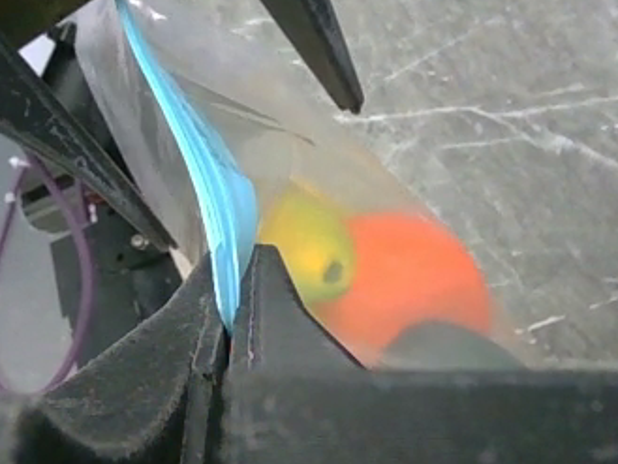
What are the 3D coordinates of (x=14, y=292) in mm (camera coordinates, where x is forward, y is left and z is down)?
(649, 237, 47)

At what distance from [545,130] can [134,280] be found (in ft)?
1.047

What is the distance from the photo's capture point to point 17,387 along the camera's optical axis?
0.619 metres

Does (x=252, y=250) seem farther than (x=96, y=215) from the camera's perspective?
No

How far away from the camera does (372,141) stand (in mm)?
607

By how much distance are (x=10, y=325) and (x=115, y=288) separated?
0.316 ft

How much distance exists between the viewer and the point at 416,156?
0.591 metres

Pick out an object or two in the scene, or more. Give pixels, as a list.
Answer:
- zipper (209, 171)

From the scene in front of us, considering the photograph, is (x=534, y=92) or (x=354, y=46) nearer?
(x=534, y=92)

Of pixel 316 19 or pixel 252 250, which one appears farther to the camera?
pixel 316 19

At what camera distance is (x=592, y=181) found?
551mm

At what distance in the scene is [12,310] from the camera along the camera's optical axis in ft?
2.113

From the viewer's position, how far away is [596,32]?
22.95 inches

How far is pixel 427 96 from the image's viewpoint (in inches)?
23.81

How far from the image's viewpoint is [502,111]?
1.918 feet

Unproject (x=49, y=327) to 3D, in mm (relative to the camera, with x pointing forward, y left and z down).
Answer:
(629, 201, 73)

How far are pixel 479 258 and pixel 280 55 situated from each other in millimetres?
233

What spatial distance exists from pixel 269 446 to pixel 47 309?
25.05 inches
